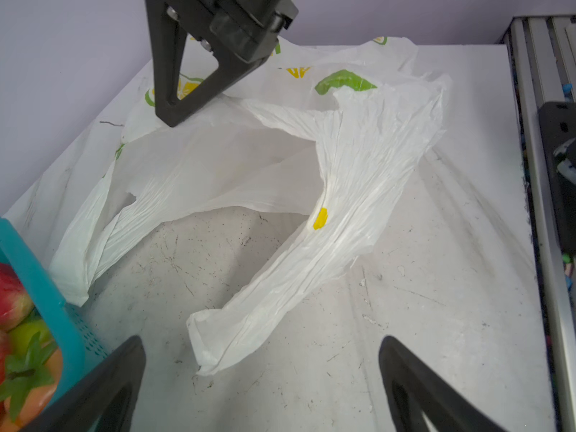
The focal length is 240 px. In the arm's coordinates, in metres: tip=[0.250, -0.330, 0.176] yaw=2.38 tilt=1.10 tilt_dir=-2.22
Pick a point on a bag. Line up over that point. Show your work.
Bag: at (341, 104)
Going straight down, the gripper lands at: (298, 380)
Error right in the image ~ 0.056 m
Error up in the image ~ 0.137 m
Image right, in the arm's axes = (cos(yaw), sin(yaw)) = (cos(2.38), sin(2.38)) = (-0.724, 0.690)
Image up, in the arm's axes = (-sin(yaw), cos(yaw)) = (-0.690, -0.724)
Move = error right * image right + error up * image up = 0.056 * (-0.724, 0.690) + 0.137 * (-0.690, -0.724) = (-0.135, -0.061) m
New position = tip + move = (0.250, -0.330) + (-0.135, -0.061) = (0.115, -0.391) m
Length of the move = sqrt((-0.135)**2 + (-0.061)**2) = 0.148 m
Lined up to begin with (within 0.02 m)? 0.148 >= 0.02, so no
